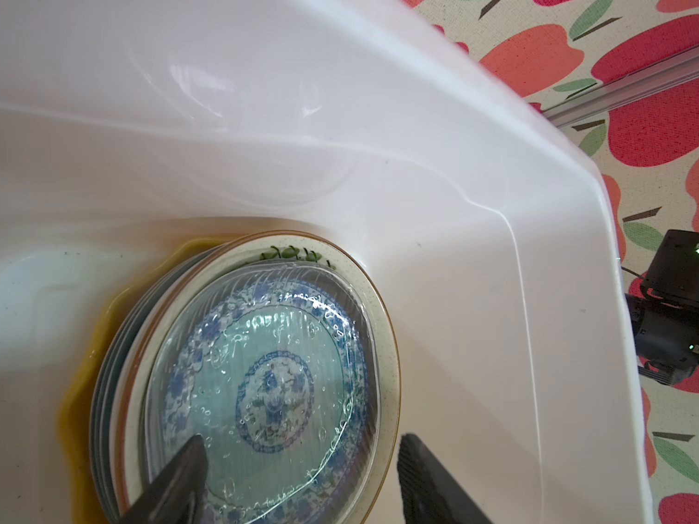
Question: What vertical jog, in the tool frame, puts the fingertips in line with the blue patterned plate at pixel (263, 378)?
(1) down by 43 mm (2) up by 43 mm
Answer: 1

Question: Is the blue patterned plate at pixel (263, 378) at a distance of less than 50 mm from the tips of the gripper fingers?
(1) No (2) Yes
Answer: 1

